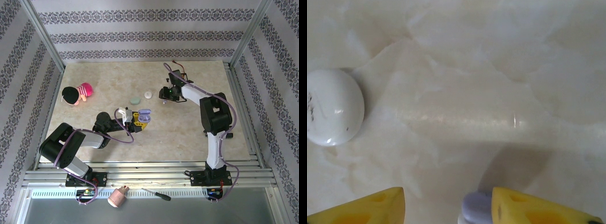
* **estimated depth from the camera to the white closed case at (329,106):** 131 mm
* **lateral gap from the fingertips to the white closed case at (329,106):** left: 69 mm
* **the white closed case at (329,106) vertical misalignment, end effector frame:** up: 19 mm
